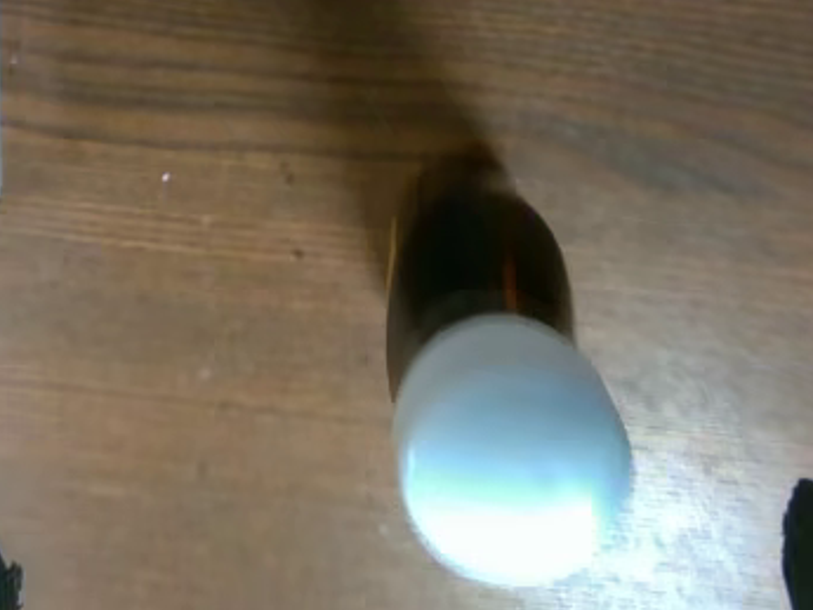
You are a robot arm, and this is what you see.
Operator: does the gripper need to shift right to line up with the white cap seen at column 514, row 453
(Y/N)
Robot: Y
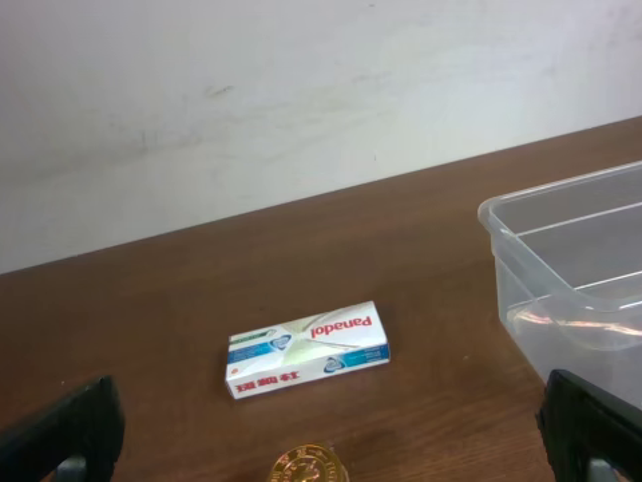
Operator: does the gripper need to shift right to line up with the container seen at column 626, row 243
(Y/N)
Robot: Y
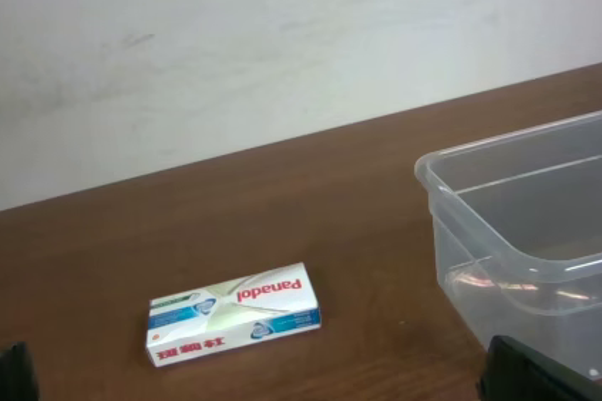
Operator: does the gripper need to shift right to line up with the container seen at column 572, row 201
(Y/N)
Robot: Y
